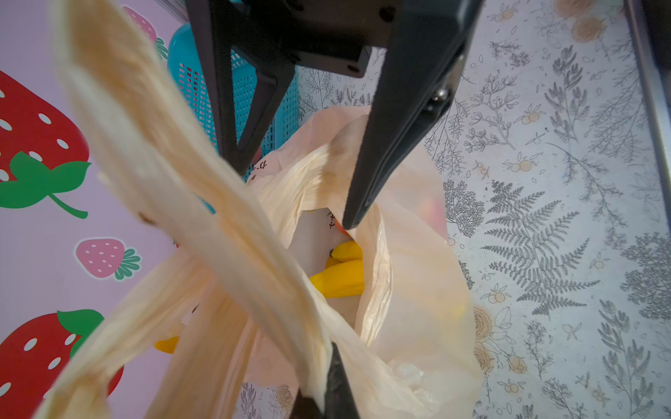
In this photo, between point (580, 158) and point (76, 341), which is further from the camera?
point (76, 341)

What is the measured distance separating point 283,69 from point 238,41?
0.108 ft

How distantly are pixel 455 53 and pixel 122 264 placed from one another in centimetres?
57.2

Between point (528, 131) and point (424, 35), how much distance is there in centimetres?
32.4

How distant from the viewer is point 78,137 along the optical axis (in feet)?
1.31

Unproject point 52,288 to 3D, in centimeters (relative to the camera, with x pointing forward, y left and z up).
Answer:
(35.9, 41.9, -9.7)

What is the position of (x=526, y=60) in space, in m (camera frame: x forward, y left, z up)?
(0.300, -0.257, 0.191)

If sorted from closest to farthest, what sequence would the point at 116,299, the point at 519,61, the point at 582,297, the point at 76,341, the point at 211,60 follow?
the point at 211,60
the point at 582,297
the point at 519,61
the point at 76,341
the point at 116,299

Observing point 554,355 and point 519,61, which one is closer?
point 554,355

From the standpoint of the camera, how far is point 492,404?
28.4 cm

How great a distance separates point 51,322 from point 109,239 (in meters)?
0.14

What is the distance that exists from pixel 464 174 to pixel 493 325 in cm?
18.3

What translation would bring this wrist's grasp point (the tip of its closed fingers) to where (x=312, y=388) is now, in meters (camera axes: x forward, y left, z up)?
(-0.025, 0.003, 0.005)

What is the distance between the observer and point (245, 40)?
0.12 metres

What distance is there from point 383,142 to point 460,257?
0.939ft

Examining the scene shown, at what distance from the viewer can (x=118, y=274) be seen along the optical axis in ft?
1.42

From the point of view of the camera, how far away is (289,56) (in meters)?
0.14

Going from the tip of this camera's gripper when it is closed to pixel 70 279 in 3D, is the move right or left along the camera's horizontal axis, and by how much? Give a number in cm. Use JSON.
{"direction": "left", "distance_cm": 41.1}

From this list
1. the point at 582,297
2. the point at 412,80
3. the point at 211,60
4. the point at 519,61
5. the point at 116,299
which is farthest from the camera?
the point at 116,299

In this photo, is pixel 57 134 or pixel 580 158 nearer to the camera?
pixel 580 158

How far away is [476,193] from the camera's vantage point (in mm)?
310

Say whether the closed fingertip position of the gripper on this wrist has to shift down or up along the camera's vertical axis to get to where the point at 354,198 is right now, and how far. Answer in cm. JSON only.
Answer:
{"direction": "up", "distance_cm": 6.0}

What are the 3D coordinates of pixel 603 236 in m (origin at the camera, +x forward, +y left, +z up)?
(0.257, -0.305, -0.016)

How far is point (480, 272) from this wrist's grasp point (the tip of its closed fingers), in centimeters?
28.8

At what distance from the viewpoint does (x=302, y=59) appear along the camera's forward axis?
5.38 inches

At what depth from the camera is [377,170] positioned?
96 mm

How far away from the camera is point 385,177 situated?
0.352 ft
